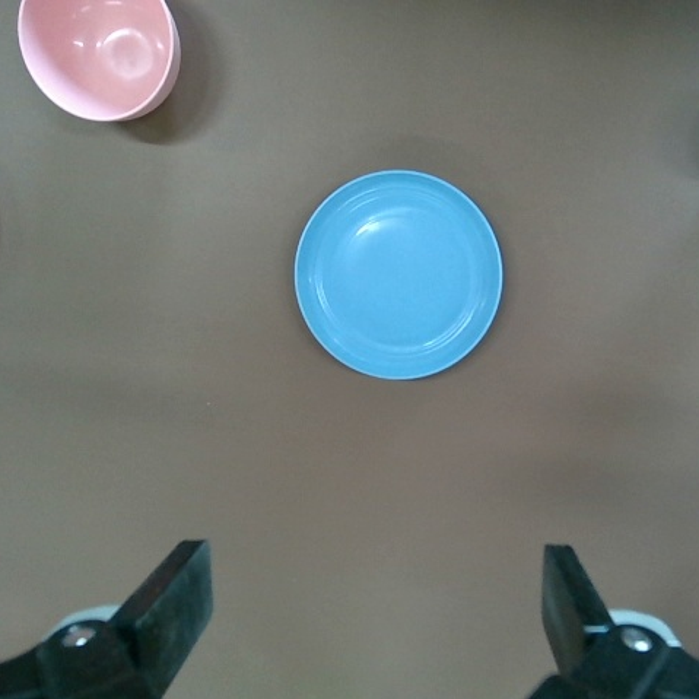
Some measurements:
**Forward distance along the tool axis, fingertips to the blue plate at column 399, row 275? Answer in a sentence.**
The along-axis distance from the fingertips to the blue plate at column 399, row 275 works out to 40.8 cm.

